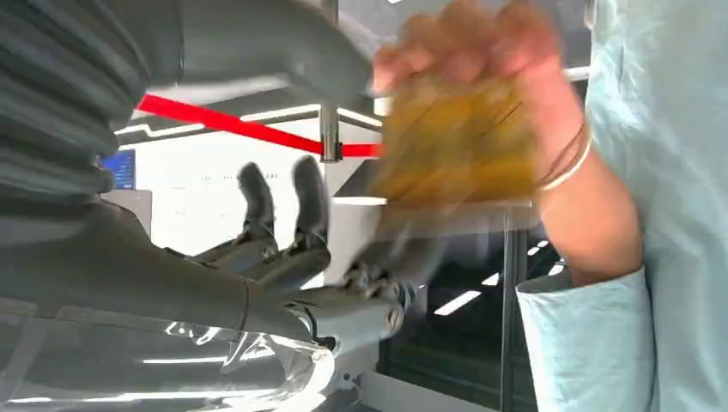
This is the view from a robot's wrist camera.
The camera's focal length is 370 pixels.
[request] What is the distance between the camera and the spot at pixel [231, 123]? Use cm. Roughly is fine. Just the number.
[reply] 110
